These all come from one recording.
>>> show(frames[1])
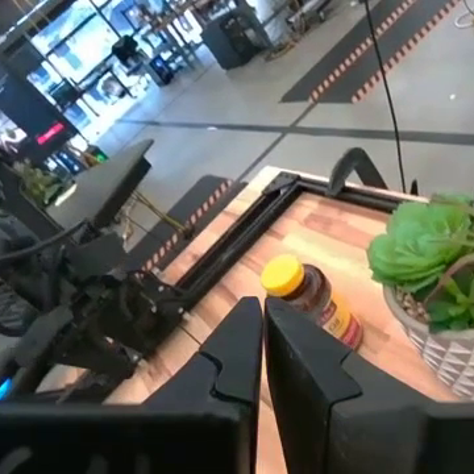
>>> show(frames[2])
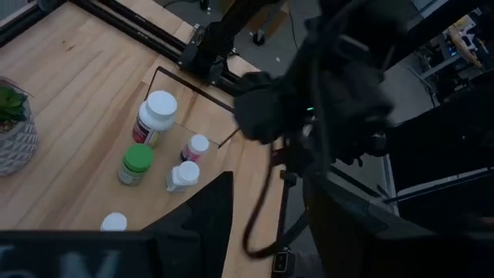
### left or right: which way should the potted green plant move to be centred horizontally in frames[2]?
right

